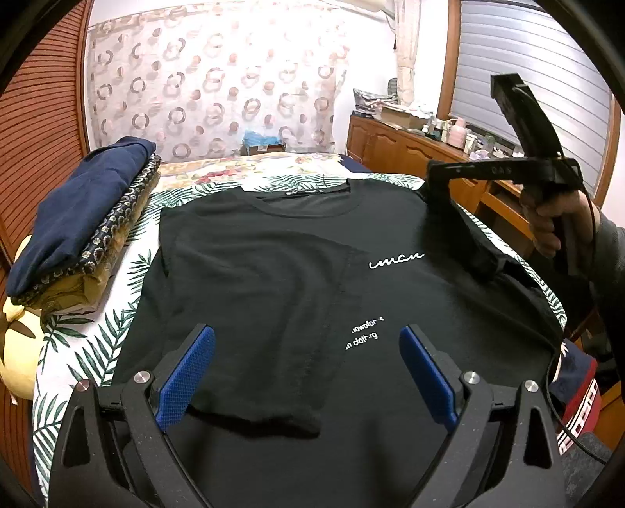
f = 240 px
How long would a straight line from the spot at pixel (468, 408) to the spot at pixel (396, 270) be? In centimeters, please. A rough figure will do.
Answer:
19 centimeters
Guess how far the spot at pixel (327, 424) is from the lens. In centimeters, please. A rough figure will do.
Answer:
12 centimeters
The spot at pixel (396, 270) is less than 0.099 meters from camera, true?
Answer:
No
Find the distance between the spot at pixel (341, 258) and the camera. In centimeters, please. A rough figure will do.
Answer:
24 centimeters
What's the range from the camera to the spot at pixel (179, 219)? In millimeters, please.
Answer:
250 millimeters
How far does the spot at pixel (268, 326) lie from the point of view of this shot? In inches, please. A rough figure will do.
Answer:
7 inches
